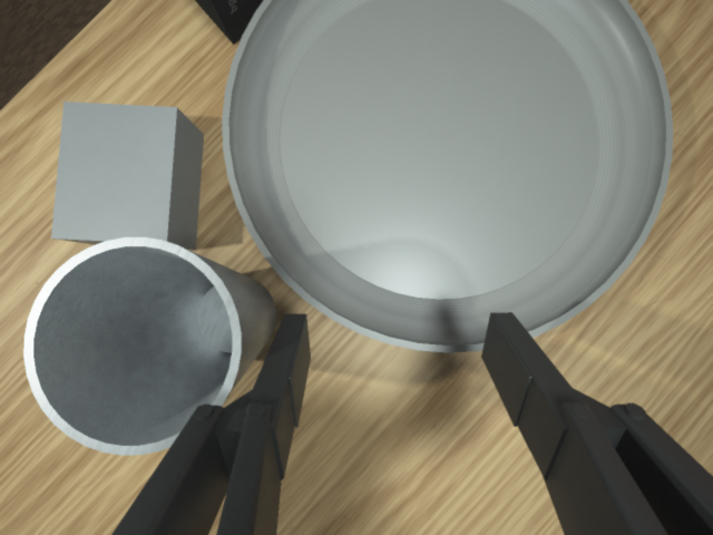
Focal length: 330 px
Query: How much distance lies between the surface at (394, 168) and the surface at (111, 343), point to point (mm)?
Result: 169
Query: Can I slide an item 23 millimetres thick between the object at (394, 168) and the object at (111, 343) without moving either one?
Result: no
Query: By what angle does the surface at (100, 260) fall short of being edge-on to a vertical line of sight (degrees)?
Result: 7
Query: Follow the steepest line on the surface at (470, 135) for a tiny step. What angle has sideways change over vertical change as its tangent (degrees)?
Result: 90
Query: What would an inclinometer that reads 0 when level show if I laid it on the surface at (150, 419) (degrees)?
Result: 83
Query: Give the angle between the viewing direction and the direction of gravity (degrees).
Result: 3
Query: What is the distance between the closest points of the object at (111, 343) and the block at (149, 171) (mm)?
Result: 20
